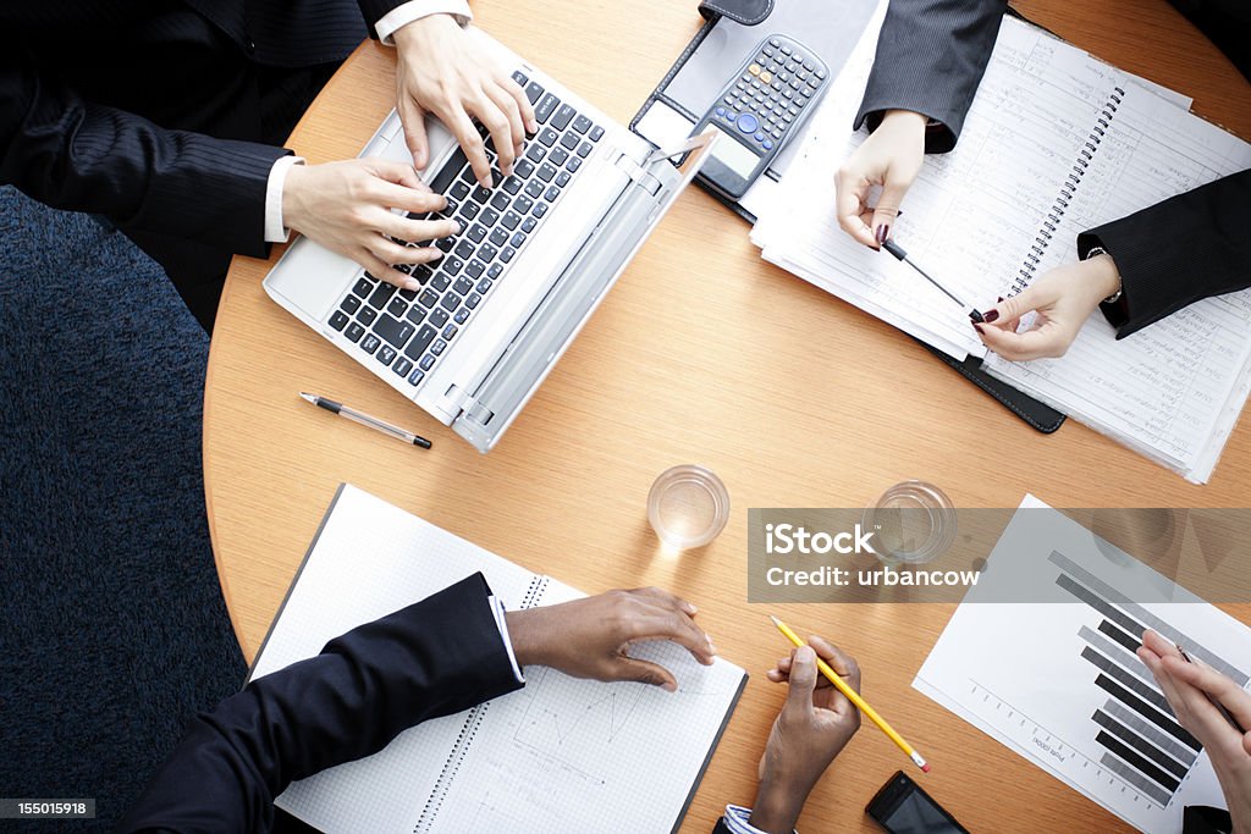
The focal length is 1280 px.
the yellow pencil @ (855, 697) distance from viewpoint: 1.14 meters
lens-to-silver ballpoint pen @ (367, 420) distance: 1.19 meters
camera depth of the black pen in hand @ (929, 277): 1.21 meters
